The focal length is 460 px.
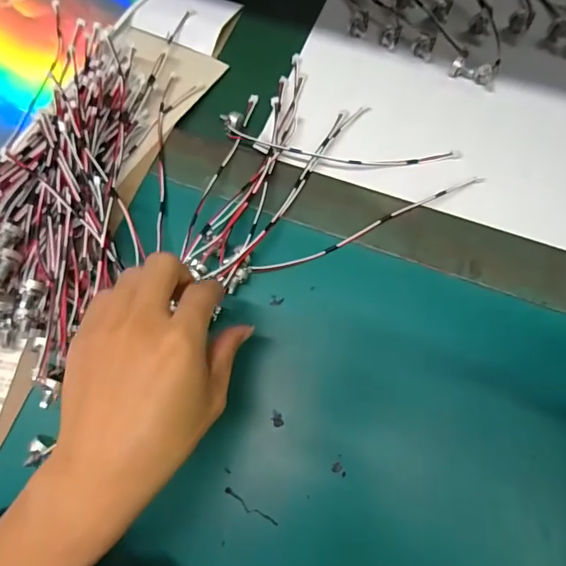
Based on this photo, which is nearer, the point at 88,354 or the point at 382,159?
the point at 88,354

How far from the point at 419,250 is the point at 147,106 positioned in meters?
0.26

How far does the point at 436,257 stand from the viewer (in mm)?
353

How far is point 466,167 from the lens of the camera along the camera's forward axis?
0.38 metres

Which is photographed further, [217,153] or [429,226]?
[217,153]

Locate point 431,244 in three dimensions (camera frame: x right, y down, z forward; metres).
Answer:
(0.116, -0.030, 0.356)

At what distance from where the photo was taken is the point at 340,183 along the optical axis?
0.37 metres

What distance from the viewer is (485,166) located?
380 mm

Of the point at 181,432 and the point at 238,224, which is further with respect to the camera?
the point at 238,224

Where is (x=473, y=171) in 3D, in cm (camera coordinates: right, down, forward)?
(15.7, -9.2, 37.8)

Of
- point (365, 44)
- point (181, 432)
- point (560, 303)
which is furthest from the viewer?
point (365, 44)

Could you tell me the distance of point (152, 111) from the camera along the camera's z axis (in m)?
0.40

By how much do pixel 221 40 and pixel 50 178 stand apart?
0.21m

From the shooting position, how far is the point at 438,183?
0.37m

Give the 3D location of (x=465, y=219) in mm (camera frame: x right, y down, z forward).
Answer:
(143, -50, 358)

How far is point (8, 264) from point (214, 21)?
294 millimetres

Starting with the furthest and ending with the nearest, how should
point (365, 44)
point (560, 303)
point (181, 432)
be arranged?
point (365, 44), point (560, 303), point (181, 432)

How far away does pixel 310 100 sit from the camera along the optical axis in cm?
40.7

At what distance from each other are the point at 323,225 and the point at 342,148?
0.07 metres

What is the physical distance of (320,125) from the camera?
39.6cm

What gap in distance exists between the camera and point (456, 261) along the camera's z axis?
35.0 cm

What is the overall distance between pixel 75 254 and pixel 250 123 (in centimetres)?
18.5

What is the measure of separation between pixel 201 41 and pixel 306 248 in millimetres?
232
